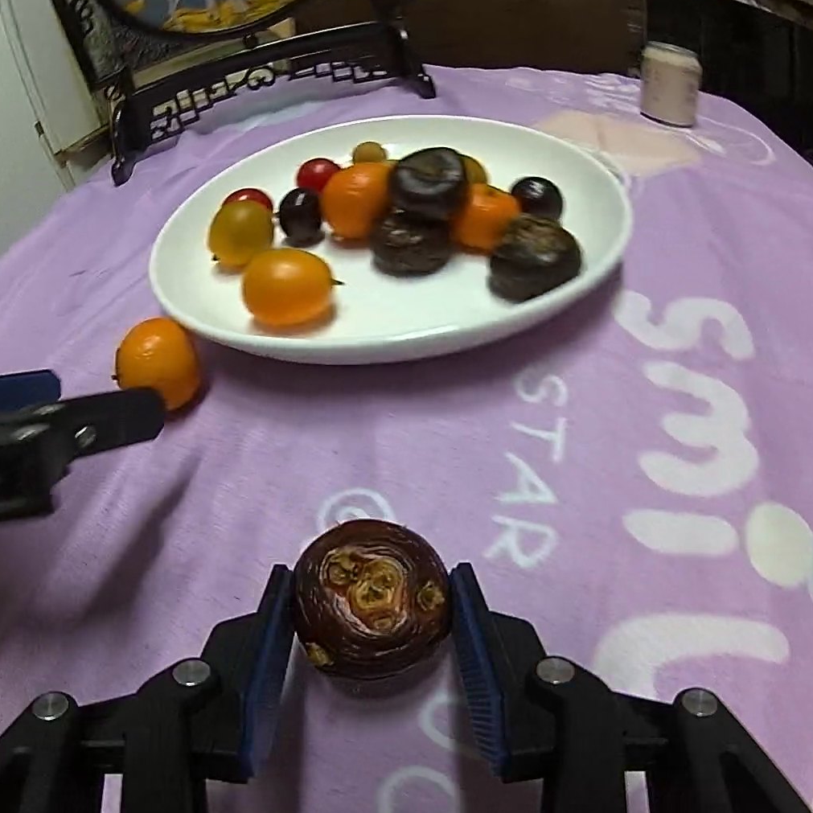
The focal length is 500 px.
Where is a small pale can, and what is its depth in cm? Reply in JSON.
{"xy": [662, 75], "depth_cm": 32.2}
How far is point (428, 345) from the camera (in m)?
0.164
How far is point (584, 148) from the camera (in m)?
0.317
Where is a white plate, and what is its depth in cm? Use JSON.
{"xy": [384, 318], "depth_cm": 21.1}
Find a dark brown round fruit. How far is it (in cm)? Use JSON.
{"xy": [371, 587], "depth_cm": 10.8}
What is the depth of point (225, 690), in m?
0.076
